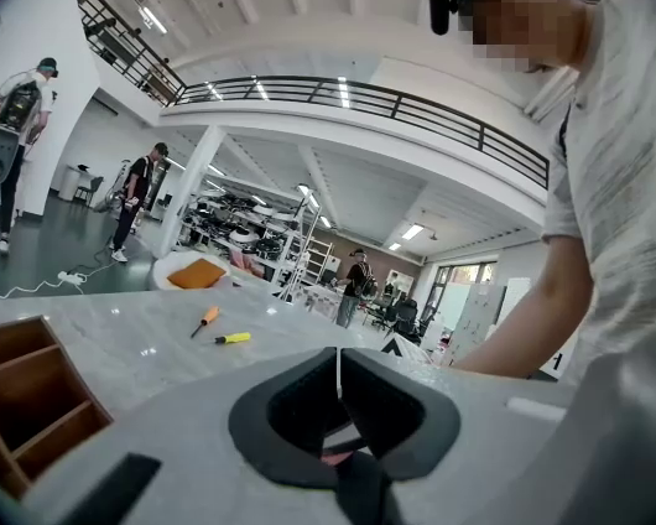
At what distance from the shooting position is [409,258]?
4.559 metres

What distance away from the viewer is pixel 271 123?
2224 mm

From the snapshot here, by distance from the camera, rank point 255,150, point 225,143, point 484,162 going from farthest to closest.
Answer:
point 255,150
point 225,143
point 484,162

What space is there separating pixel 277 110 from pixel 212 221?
182.8 centimetres

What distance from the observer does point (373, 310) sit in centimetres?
461.6

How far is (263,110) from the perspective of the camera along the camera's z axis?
7.270 ft

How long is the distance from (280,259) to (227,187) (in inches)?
64.95

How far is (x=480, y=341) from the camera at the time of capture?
2072mm

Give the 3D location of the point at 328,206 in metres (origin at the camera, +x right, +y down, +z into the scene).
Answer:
(0.009, -1.382, 4.456)

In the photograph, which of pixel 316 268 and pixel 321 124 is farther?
pixel 316 268

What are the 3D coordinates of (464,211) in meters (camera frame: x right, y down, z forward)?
(2.360, -0.887, 2.710)

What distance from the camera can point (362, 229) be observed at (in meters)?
5.006

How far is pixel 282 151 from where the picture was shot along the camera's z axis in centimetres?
321.8

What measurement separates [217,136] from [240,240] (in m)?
1.967

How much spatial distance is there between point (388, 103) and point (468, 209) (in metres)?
2.160

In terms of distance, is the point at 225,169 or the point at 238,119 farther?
the point at 225,169

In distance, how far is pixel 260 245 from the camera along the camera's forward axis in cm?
226.9

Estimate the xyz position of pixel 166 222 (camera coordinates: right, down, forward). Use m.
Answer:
(-2.572, -0.621, 2.440)

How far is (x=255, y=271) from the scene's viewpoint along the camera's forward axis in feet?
10.379

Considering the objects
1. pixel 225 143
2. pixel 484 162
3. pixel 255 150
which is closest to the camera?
pixel 484 162

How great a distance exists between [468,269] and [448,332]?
5.111 feet

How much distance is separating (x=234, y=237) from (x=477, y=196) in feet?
10.162

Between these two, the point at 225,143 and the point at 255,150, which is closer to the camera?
the point at 225,143
